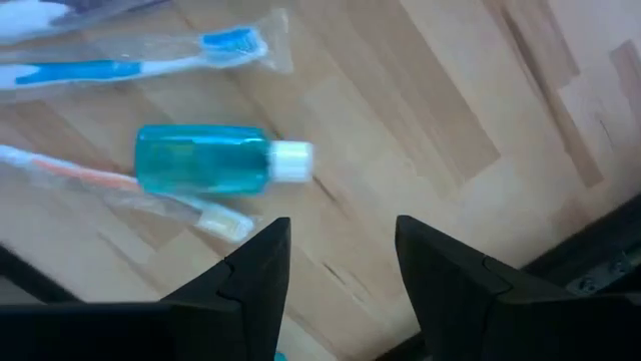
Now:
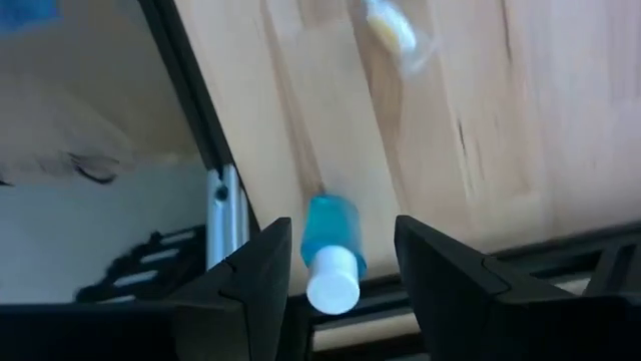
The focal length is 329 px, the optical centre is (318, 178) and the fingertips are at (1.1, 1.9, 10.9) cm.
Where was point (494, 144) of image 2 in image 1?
[363, 267]
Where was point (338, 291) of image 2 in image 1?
out of view
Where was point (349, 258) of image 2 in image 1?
out of view
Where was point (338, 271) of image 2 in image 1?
out of view
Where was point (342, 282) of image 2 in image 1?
out of view
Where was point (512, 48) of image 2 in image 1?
[334, 197]
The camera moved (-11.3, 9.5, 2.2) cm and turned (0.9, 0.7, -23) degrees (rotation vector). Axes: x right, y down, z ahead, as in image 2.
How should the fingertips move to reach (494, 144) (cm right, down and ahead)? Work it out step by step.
Match in image 1: (363, 267)
Lens distortion: small
Corrected for the turn = (363, 267) rotated by (-0.9, -0.7, 23) degrees = (320, 282)
Disparity in x = 320 - 494 = -174 px
Pixels from centre = 320 - 318 = 2 px
Depth = (focal length · move right - pixels from centre · move ahead) / disparity = (329 · (-11.3) - 2 · 2.2) / (-174) = (-3717.7 - 4.4) / (-174) = -3722.1 / (-174) = 21.4 cm
Right of the camera ≈ 11.6 cm
Down from the camera ≈ -2.2 cm
Offset = (right, down, depth) - fingertips = (11.6, -2.2, 21.4) - (1.1, 1.9, 10.9) = (10.5, -4.1, 10.5) cm
Between the fingers? no
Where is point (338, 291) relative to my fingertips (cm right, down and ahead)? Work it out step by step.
Match in image 1: out of view, so can't triangulate
Depth ≈ 15.2 cm
Right of the camera = (x - centre x) · depth / focal length = (338 - 318) · 15.2 / 329 = 0.9 cm
Down from the camera = (y - centre y) · depth / focal length = (291 - 178) · 15.2 / 329 = 5.2 cm
Offset = (right, down, depth) - fingertips = (0.9, 5.2, 15.2) - (1.1, 1.9, 10.9) = (-0.2, 3.3, 4.3) cm
Between the fingers? no
